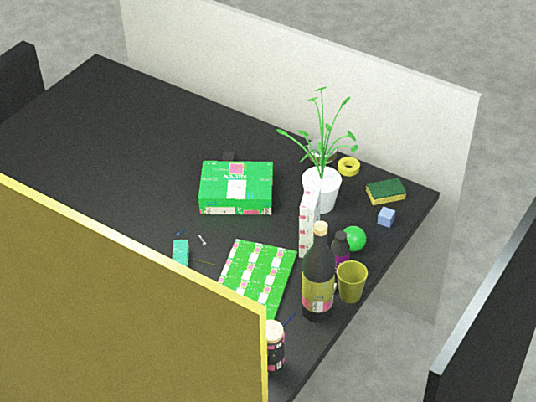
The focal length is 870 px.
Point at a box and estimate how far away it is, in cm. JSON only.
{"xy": [236, 188], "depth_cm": 236.4}
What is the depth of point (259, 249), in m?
2.263
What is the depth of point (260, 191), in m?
2.353
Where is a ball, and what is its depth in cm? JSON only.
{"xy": [355, 238], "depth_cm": 222.8}
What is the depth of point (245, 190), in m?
2.356
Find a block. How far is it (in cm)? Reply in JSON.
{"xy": [386, 217], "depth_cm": 231.3}
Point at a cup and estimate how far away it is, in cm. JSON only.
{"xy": [351, 280], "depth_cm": 217.1}
